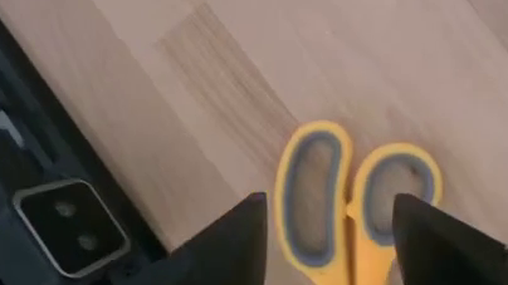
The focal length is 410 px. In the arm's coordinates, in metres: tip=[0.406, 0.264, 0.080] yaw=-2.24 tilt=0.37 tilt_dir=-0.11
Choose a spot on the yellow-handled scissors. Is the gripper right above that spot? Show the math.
Yellow-handled scissors: pixel (353, 201)
Spot straight below the gripper: (349, 176)
Error right in the image ~ 0.002 m
Error up in the image ~ -0.011 m
Image right, in the arm's axes = (cos(yaw), sin(yaw)) = (cos(-2.24), sin(-2.24)) = (-0.620, -0.784)
Image up, in the arm's axes = (-sin(yaw), cos(yaw)) = (0.784, -0.620)
Move = error right * image right + error up * image up = 0.002 * (-0.620, -0.784) + (-0.011) * (0.784, -0.620) = (-0.010, 0.005) m
Target = tip + move = (0.406, 0.264) + (-0.010, 0.005) = (0.396, 0.269) m
Length of the move = sqrt((-0.010)**2 + 0.005**2) = 0.011 m
Lined up (within 0.02 m)? 0.011 < 0.02, so yes
